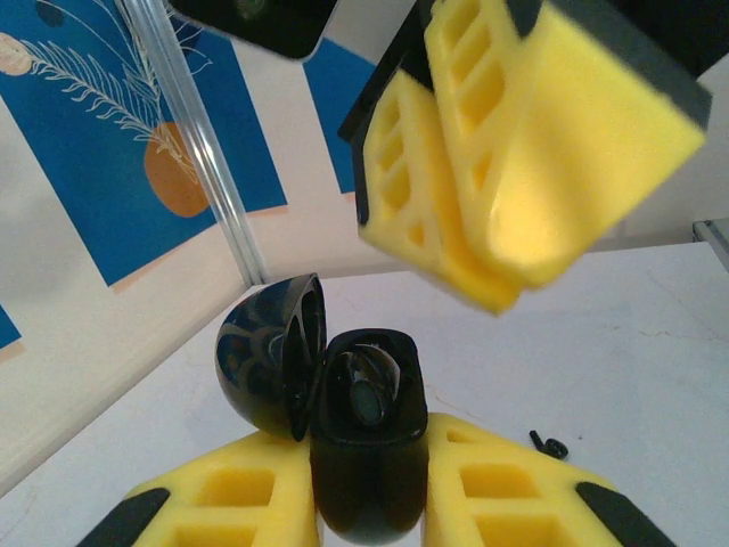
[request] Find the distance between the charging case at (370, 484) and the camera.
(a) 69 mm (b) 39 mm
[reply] a
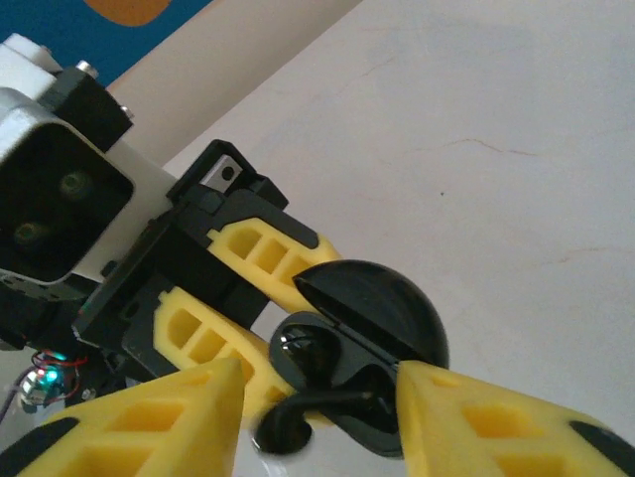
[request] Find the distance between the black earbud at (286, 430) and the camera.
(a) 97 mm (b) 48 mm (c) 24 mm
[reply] a
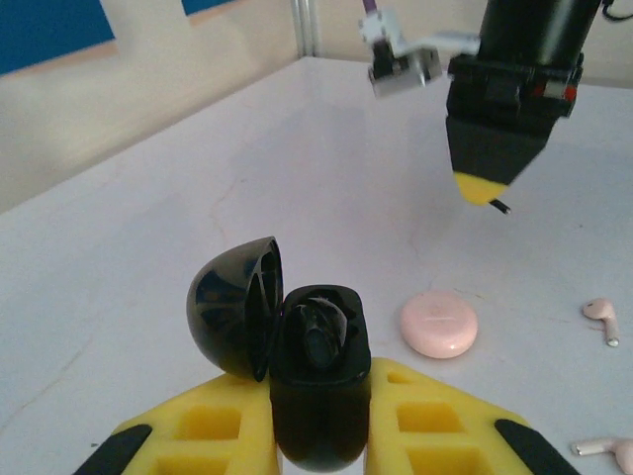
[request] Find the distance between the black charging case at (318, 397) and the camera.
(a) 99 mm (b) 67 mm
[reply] b
